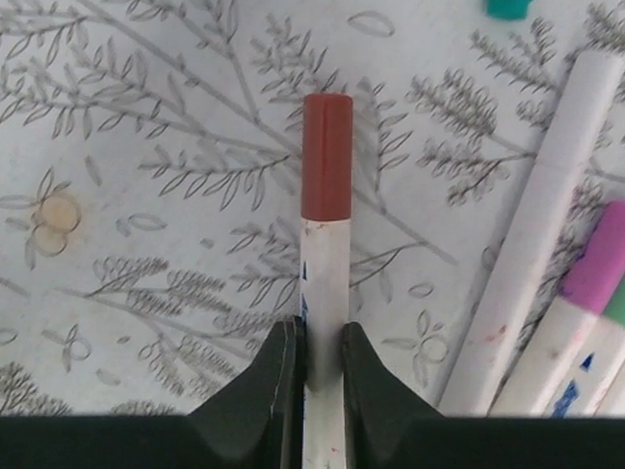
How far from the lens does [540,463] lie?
0.102 feet

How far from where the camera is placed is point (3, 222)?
5.69 inches

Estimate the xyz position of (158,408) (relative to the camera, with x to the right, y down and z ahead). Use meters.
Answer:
(-0.043, 0.048, 0.153)

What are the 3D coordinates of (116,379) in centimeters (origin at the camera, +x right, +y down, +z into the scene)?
(-5.3, 4.0, 15.2)

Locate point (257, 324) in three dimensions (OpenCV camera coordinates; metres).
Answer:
(-0.015, 0.025, 0.151)

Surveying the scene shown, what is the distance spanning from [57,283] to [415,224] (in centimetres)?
9.6

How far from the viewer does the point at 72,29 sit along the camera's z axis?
0.453 feet

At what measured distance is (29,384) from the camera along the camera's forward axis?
0.151 meters

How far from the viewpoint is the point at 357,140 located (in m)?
0.144

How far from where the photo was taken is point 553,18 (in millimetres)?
142

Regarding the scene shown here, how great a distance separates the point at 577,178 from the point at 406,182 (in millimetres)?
44

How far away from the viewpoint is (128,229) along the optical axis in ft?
0.478

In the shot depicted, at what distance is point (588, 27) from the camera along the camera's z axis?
14.2 centimetres

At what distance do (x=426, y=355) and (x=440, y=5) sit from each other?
93 mm

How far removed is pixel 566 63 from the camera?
144 mm

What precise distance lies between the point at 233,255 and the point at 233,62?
49 mm

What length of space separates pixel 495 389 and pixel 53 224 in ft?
0.411
